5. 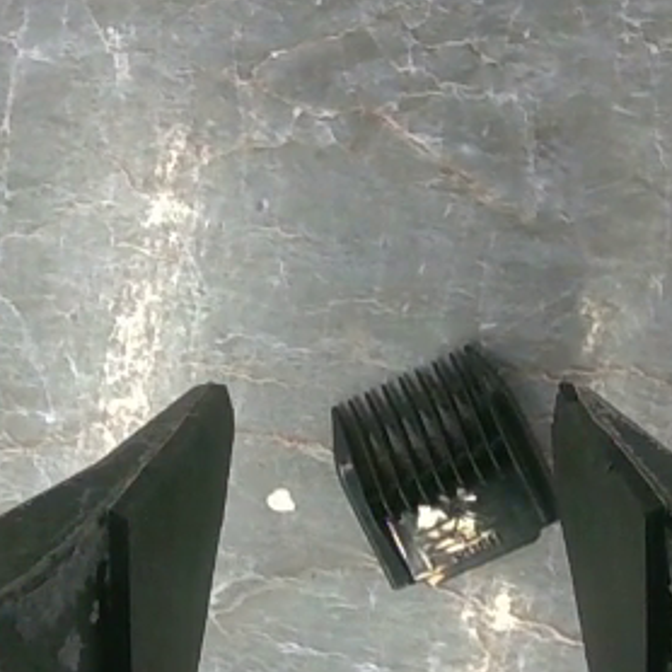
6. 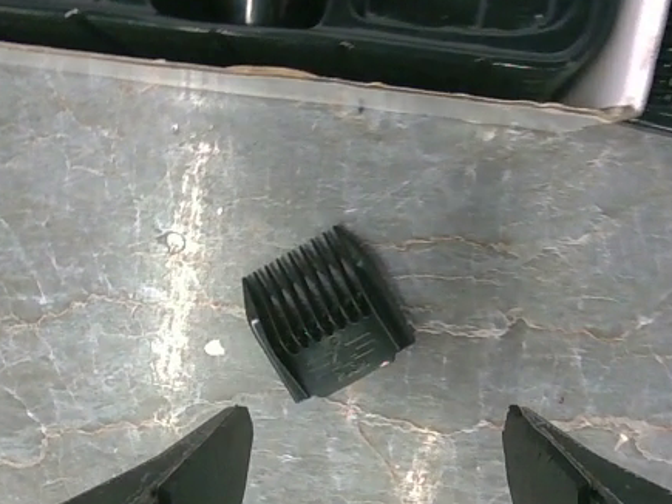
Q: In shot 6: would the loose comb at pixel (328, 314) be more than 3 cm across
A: Yes
